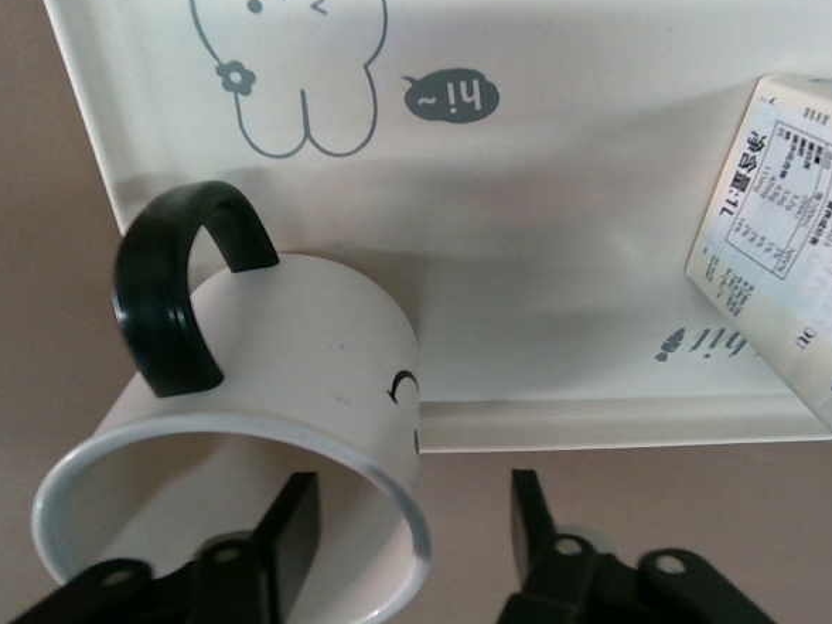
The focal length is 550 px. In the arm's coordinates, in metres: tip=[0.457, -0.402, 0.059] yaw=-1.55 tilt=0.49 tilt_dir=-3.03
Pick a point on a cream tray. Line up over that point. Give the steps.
Cream tray: at (561, 227)
Spot straight below the gripper: (415, 497)
Gap right in the image ≈ 0.053 m
Gap up in the image ≈ 0.056 m
Image right, in the arm's axes = (cos(yaw), sin(yaw)) = (cos(-1.55), sin(-1.55)) = (0.021, -1.000)
Image up, in the arm's axes = (-sin(yaw), cos(yaw)) = (1.000, 0.021)
Move = gap right * image right + gap up * image up = 0.053 * (0.021, -1.000) + 0.056 * (1.000, 0.021) = (0.057, -0.052) m
Goal = tip + move = (0.457, -0.402) + (0.057, -0.052) = (0.514, -0.454) m
Distance to move = sqrt(0.057^2 + (-0.052)^2) = 0.077 m
Lined up before the move (within 0.02 m)? 0.077 >= 0.02, so no
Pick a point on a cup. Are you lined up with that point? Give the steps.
Cup: at (276, 355)
Spot straight below the gripper: (415, 497)
Gap right in the image ≈ -0.032 m
Gap up in the image ≈ 0.055 m
Image right, in the arm's axes = (cos(yaw), sin(yaw)) = (cos(-1.55), sin(-1.55)) = (0.021, -1.000)
Image up, in the arm's axes = (-sin(yaw), cos(yaw)) = (1.000, 0.021)
Move = gap right * image right + gap up * image up = -0.032 * (0.021, -1.000) + 0.055 * (1.000, 0.021) = (0.054, 0.033) m
Goal = tip + move = (0.457, -0.402) + (0.054, 0.033) = (0.511, -0.369) m
Distance to move = sqrt(0.054^2 + 0.033^2) = 0.063 m
Lined up (within 0.02 m)? 0.063 >= 0.02, so no
